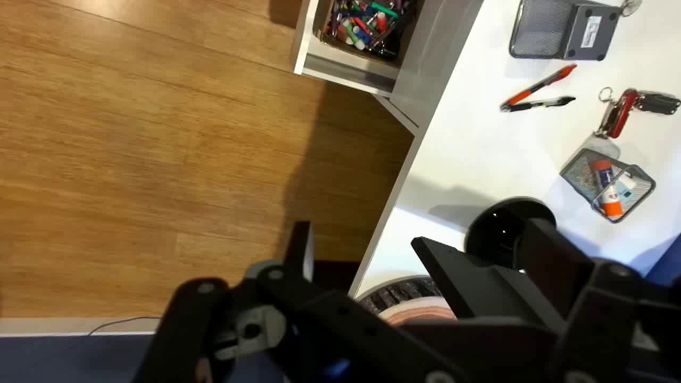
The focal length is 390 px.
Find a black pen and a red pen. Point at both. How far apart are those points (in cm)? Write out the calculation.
Black pen: pixel (561, 101), depth ~ 68.9 cm
Red pen: pixel (566, 71), depth ~ 65.9 cm
Gap across the image ~ 4.6 cm
Depth gap = 68.9 - 65.9 = 3.0 cm
Distance = sqrt(gap across the image**2 + depth gap**2) = sqrt(4.6**2 + 3.0**2) = 5.5 cm
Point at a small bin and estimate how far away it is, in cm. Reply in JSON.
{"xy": [578, 174], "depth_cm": 74.6}
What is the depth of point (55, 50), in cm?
115.9
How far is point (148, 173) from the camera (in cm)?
139.0
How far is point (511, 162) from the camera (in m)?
0.74
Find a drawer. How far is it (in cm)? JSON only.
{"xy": [410, 84], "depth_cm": 81.4}
